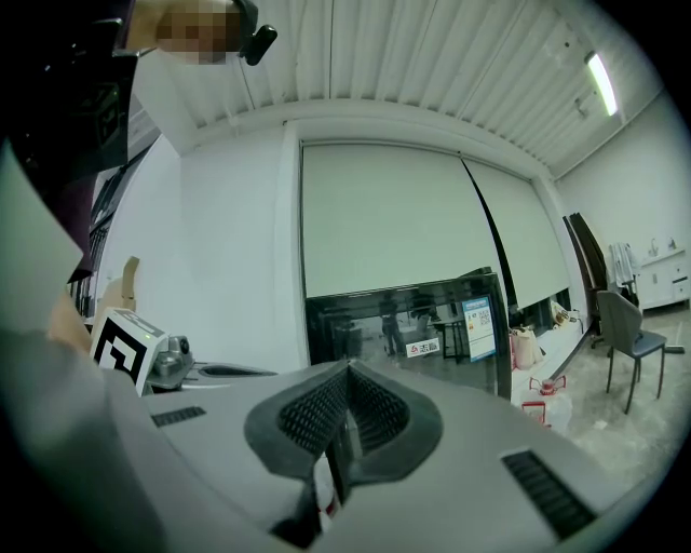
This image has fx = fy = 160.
depth from camera for the point at (434, 240)
Answer in inches. No need to be exact. Write numbers in words.
Forty-seven inches
Need the closer of the point at (481, 275) and the point at (490, 243) to the camera.
The point at (481, 275)
What's farther from the viewpoint: the point at (417, 218) or the point at (233, 202)?
The point at (417, 218)
Range to the point at (428, 251) in inches? No need to be exact. Write numbers in words.
Forty-six inches
How far is the point at (417, 218) located from the point at (490, 243) in inches? No need to be exact. Write numbers in words.
Thirty-two inches
Please determine how far apart the point at (481, 275) and the point at (416, 266) are. Answer in inches. No need to be exact. Write numbers in words.
Thirty-four inches
Give me the range from the camera to the point at (416, 266). Answer in inches. No need to be exact. Write numbers in words.
Forty-four inches
How much distance lies between the point at (434, 240) and the point at (428, 251), point to point in inches? No need to be exact. Write numbers in words.
Five inches
